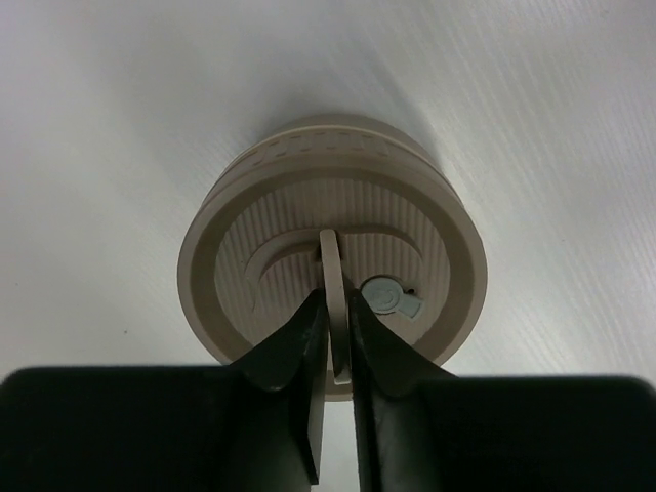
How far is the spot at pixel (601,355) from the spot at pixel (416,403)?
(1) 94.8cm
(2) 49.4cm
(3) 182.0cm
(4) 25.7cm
4
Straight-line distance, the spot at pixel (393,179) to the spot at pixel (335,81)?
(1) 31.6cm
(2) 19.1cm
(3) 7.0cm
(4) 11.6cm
3
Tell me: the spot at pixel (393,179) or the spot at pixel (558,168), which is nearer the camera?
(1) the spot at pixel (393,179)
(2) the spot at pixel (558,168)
1
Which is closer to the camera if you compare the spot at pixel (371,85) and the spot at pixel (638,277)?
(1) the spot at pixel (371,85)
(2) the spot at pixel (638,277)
1
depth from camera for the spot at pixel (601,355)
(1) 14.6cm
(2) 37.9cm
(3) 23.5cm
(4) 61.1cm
3
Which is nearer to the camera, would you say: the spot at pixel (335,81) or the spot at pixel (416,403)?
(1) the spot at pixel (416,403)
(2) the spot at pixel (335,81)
1
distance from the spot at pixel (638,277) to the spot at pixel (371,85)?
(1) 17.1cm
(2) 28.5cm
1
